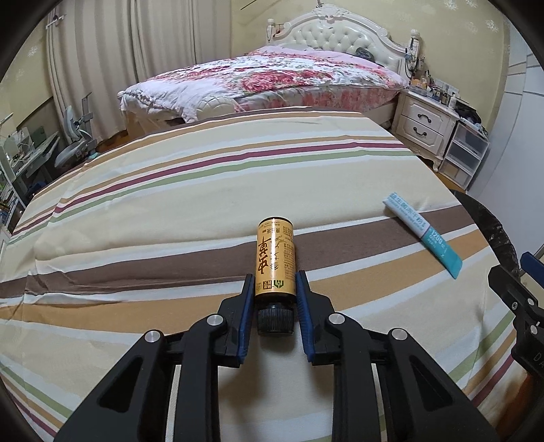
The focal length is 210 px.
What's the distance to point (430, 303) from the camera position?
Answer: Approx. 11.1cm.
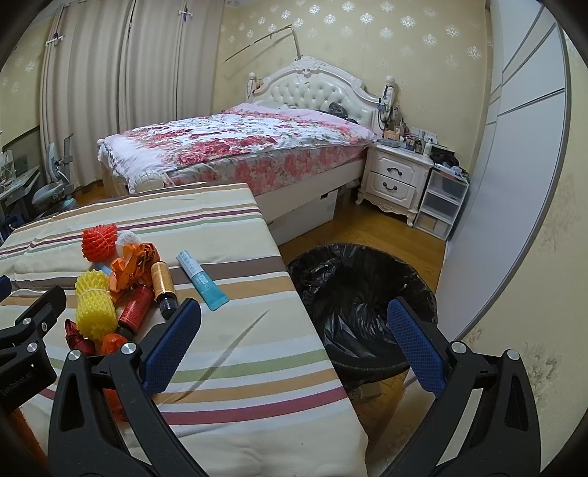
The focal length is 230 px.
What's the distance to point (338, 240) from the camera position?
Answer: Approx. 144.2cm.
